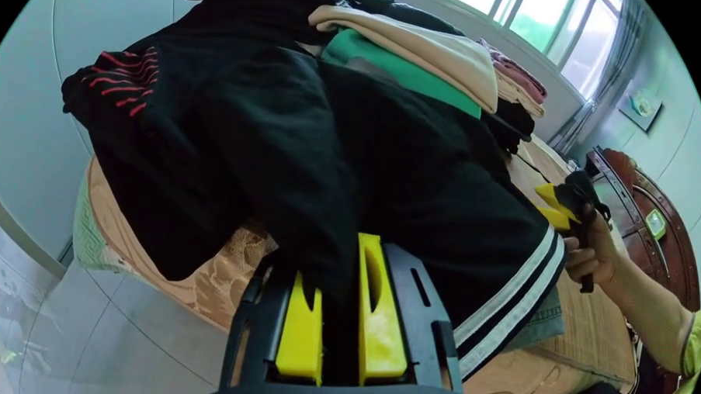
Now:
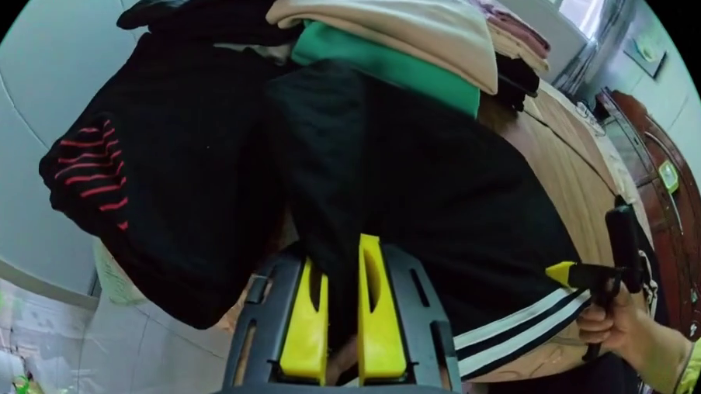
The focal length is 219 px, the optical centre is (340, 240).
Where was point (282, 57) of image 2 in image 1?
[314, 53]
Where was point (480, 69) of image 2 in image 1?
[484, 90]
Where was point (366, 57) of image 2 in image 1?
[388, 65]
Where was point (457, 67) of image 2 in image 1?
[464, 85]
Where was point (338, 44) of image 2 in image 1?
[366, 51]
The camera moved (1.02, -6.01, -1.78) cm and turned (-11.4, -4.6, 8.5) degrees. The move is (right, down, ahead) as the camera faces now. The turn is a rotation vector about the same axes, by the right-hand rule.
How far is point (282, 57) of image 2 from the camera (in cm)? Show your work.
Match in image 1: (314, 53)
Lens distortion: too large to triangulate
Estimated depth: about 18.3 cm
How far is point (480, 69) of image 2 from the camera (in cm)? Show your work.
Match in image 1: (484, 90)
Lens distortion: too large to triangulate
Estimated depth: about 15.4 cm
